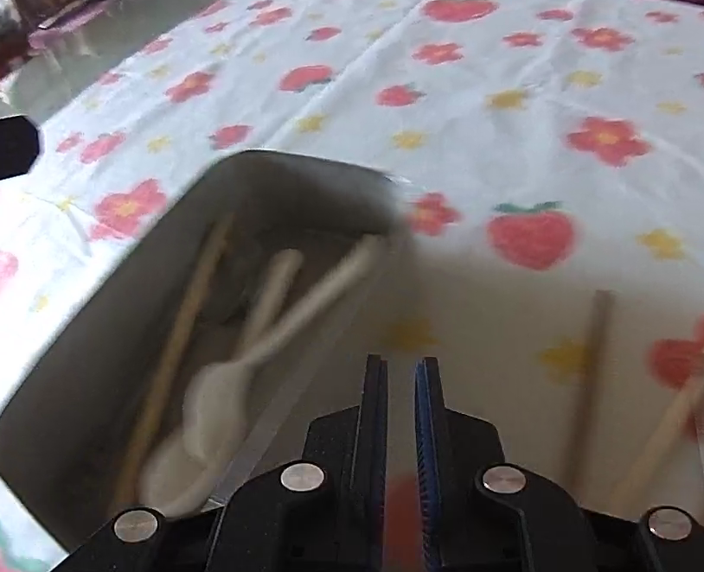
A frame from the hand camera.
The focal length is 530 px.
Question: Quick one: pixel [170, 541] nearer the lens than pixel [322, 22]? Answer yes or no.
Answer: yes

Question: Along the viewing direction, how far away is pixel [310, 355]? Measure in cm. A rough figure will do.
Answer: 24cm

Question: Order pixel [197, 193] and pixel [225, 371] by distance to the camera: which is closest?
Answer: pixel [225, 371]

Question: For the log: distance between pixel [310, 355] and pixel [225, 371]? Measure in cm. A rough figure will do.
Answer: 4cm

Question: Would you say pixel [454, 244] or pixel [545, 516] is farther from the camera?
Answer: pixel [454, 244]

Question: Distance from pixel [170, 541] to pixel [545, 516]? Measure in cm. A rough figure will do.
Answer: 6cm

